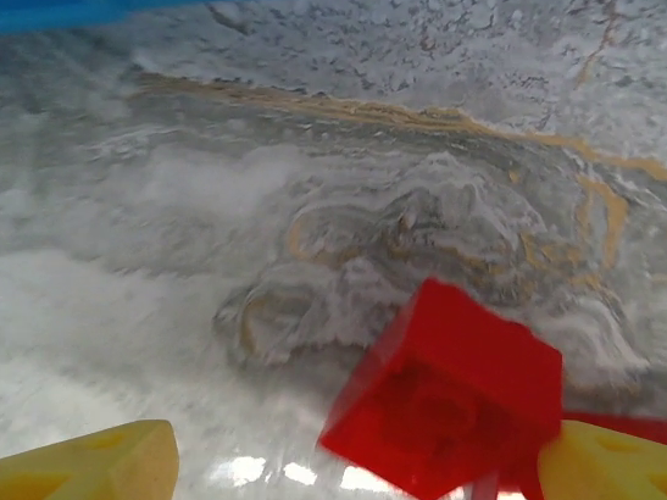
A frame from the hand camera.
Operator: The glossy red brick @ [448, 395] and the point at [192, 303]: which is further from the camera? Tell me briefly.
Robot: The point at [192, 303] sits farther back.
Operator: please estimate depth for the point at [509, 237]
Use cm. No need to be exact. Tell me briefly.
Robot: I'd estimate 11 centimeters.
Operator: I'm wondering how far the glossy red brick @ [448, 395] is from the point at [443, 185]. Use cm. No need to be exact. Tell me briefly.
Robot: 5 centimeters
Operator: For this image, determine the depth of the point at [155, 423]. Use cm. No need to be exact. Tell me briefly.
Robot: Depth: 9 centimeters.
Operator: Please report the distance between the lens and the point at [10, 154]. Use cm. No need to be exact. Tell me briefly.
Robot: 12 centimeters from the camera.
